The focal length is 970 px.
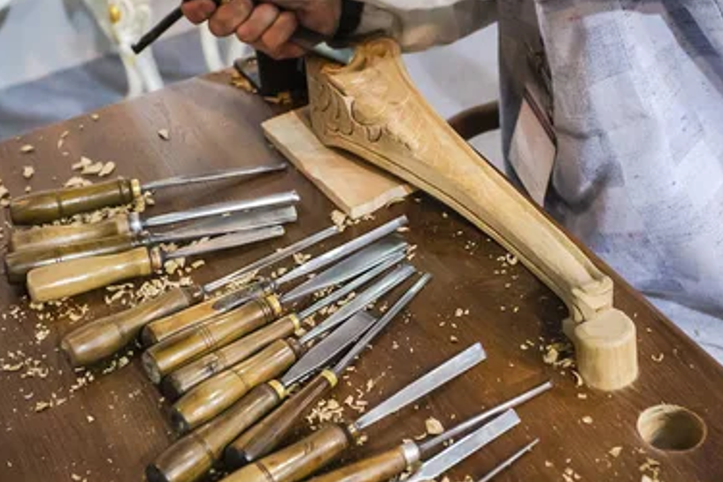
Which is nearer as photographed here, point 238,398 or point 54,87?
point 238,398

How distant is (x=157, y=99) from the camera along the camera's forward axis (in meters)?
1.23

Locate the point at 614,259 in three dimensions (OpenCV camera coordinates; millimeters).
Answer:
(262, 19, 1023)

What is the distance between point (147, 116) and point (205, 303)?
1.33ft

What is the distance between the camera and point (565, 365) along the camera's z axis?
2.63ft

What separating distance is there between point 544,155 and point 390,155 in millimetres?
191

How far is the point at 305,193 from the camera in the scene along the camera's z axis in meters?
1.03

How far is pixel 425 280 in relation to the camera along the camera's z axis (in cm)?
90

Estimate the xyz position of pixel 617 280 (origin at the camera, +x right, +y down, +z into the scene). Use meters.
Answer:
(0.23, 0.03, 0.87)

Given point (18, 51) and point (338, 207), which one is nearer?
point (338, 207)

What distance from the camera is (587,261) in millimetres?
852

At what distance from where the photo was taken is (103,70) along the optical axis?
2.91 meters

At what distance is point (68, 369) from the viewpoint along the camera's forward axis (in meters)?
0.85

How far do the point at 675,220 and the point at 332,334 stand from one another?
365 mm

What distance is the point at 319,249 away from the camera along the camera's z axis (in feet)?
3.13

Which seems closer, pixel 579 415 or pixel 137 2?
pixel 579 415

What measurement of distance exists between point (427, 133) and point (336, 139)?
0.12 meters

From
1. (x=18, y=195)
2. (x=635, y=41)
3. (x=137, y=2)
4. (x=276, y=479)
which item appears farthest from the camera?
(x=137, y=2)

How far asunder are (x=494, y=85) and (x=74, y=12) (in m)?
1.25

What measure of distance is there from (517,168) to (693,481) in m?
0.53

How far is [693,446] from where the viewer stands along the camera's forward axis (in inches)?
29.0

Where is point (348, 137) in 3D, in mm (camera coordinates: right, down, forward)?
(-15, -109, 1026)

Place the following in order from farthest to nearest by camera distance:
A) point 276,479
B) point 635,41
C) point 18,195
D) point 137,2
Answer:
point 137,2
point 18,195
point 635,41
point 276,479
